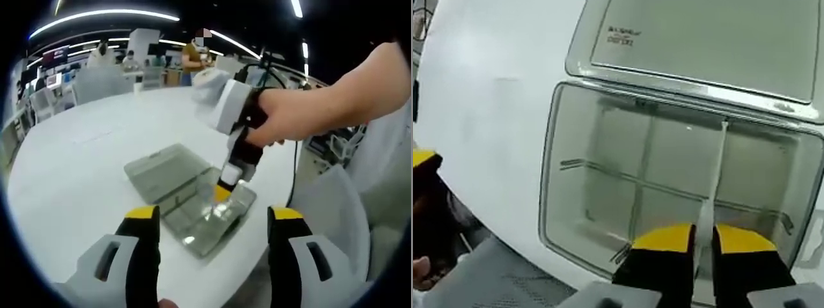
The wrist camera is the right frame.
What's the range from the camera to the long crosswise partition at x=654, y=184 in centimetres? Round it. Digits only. 17
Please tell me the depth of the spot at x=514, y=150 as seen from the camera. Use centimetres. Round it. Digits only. 24
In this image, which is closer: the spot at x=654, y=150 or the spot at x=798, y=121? spot at x=798, y=121
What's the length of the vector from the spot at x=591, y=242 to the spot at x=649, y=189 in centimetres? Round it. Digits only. 8
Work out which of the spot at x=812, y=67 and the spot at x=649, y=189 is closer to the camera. spot at x=812, y=67
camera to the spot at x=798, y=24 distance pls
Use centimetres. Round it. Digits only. 10
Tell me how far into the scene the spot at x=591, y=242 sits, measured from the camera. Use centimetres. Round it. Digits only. 21
